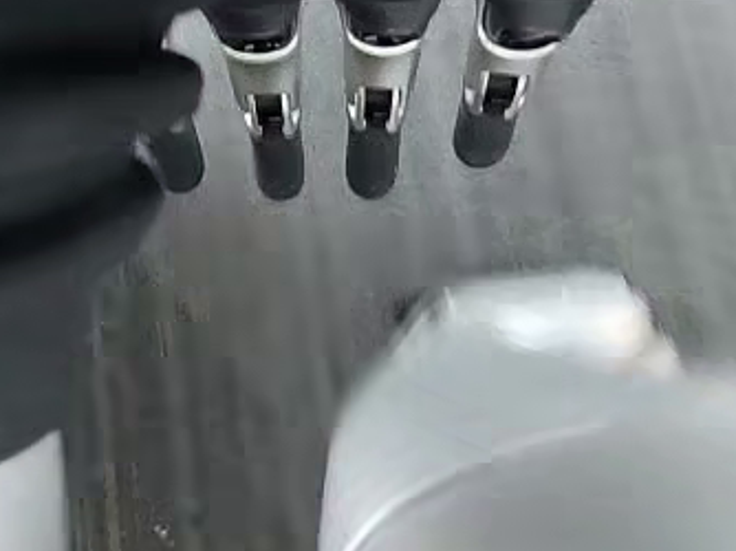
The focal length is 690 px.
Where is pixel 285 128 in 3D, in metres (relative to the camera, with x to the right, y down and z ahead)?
(-0.021, -0.036, 0.171)

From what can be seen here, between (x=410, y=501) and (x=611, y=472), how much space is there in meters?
0.035

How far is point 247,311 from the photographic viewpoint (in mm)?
602

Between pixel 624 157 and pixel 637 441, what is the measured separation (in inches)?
20.36

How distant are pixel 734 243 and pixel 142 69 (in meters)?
0.600

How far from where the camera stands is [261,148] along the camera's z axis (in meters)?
0.178

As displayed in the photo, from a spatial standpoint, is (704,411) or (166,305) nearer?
(704,411)

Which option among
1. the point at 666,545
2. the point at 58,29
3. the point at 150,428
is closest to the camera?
the point at 58,29

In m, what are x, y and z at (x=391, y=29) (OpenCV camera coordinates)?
(0.004, -0.050, 0.143)

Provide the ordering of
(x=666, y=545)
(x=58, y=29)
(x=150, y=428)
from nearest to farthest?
(x=58, y=29)
(x=666, y=545)
(x=150, y=428)

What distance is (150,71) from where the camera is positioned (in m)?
0.062

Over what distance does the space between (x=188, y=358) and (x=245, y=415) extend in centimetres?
7.5

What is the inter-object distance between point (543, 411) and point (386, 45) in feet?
0.273

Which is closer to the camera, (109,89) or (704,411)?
(109,89)

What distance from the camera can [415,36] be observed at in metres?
0.157

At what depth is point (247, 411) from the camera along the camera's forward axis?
593 millimetres

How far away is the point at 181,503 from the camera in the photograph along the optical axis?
59.9cm

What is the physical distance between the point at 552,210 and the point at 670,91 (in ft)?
0.438

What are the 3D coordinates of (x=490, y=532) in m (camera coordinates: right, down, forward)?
(0.019, 0.040, 0.109)

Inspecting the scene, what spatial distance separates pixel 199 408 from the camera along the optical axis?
0.604 meters

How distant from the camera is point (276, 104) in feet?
0.528

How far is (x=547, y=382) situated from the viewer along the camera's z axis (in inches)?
5.46
